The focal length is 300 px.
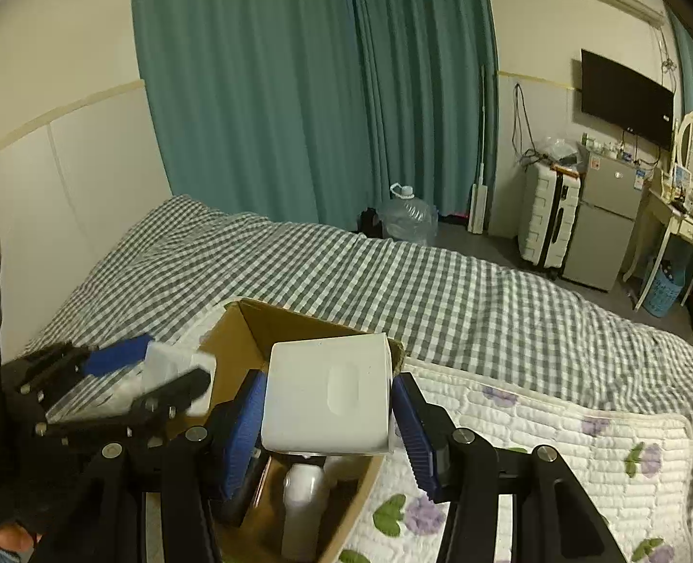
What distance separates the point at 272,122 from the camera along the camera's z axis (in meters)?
1.169

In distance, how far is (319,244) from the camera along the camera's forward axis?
0.535m

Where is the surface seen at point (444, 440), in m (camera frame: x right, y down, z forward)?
(0.027, 0.042, 0.068)

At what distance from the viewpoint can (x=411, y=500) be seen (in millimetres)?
222

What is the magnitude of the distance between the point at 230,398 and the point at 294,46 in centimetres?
153.4

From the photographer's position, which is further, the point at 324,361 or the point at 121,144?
the point at 121,144

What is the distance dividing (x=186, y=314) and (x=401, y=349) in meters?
0.323

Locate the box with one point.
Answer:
(253, 333)

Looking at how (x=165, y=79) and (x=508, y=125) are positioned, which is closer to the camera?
(x=165, y=79)

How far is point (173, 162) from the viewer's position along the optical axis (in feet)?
2.772

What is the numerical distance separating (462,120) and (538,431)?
77.92 inches

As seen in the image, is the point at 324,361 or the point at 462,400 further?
the point at 462,400

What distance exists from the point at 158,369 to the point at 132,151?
0.808 metres

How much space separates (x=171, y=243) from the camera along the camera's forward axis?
606 millimetres

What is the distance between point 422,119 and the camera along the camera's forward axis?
1.777 m

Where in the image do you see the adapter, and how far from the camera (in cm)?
[328, 398], 10.0 cm

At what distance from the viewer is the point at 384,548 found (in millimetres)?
189

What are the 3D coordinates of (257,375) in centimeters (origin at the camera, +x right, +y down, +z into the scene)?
(-3.2, 3.4, 10.2)

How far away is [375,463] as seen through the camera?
0.599 ft
